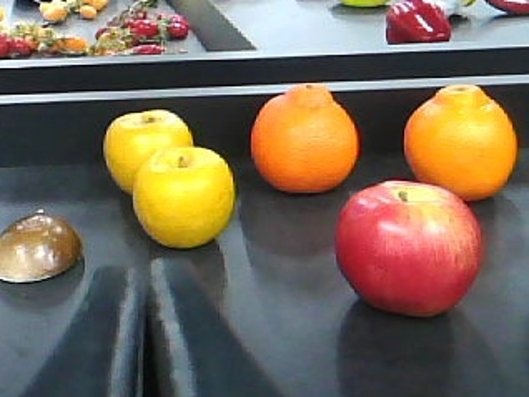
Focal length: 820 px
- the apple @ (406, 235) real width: 95 mm
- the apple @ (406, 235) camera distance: 545 mm
